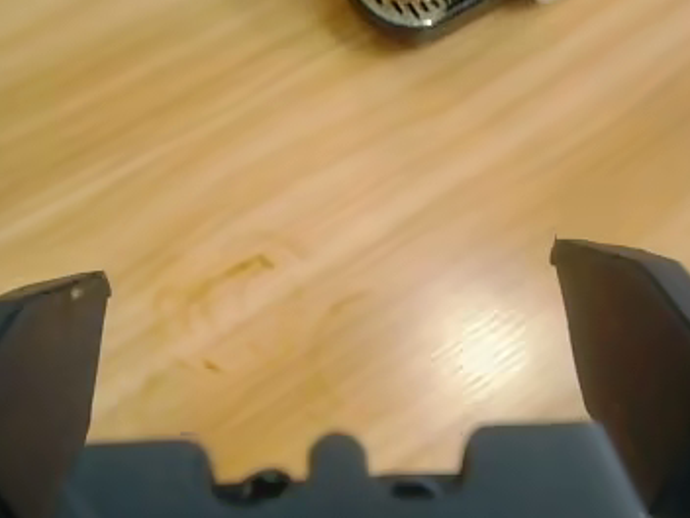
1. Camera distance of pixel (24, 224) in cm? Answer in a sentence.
Pixel (24, 224) sits about 26.2 cm away.
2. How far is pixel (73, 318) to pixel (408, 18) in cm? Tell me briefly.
24.4 cm
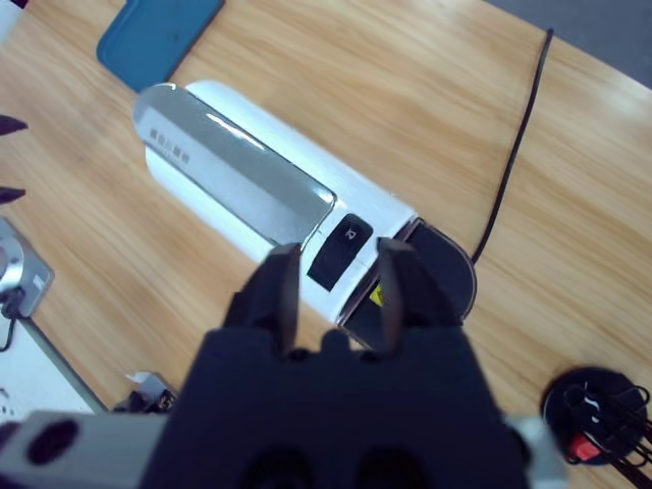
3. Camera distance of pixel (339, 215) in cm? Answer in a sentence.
Pixel (339, 215) sits about 18.6 cm away.
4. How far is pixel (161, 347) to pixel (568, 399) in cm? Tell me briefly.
53.8 cm
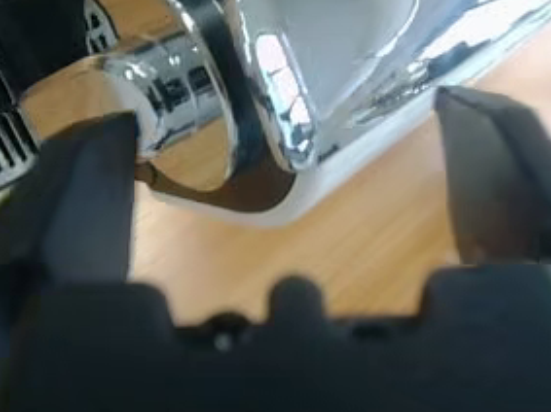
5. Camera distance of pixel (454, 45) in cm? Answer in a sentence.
Pixel (454, 45) sits about 17.2 cm away.
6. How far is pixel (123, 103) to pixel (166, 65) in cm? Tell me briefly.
1.4 cm
